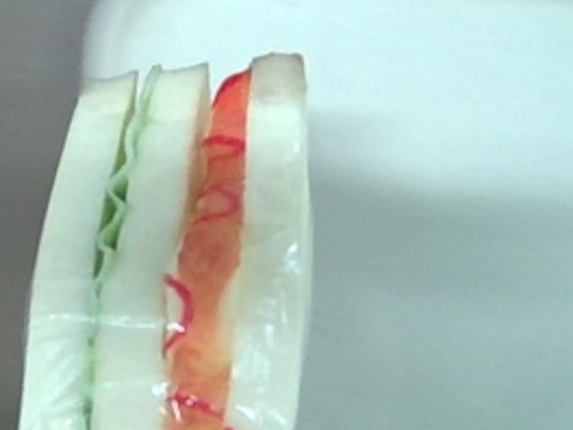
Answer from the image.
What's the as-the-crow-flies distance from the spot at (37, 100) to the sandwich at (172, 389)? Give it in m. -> approx. 0.150 m
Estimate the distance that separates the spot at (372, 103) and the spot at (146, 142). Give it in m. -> approx. 0.105 m
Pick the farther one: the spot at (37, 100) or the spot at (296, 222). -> the spot at (37, 100)
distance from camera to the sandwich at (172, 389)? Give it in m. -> approx. 0.135 m
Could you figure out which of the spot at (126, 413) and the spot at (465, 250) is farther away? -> the spot at (465, 250)
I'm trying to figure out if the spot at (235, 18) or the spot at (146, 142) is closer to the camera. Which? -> the spot at (146, 142)
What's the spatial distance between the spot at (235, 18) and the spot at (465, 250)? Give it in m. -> approx. 0.100 m
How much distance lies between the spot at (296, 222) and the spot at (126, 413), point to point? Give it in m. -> approx. 0.046 m
